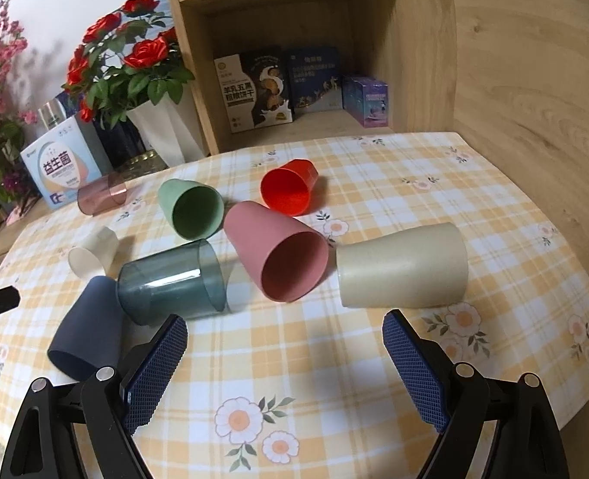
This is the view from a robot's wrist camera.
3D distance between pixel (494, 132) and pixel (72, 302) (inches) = 29.6
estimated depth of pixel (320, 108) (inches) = 28.5
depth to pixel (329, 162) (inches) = 17.1
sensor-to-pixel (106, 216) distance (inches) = 16.5
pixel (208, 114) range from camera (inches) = 18.1
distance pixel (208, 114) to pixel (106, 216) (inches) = 11.1
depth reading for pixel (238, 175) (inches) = 17.3
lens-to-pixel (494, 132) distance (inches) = 14.6
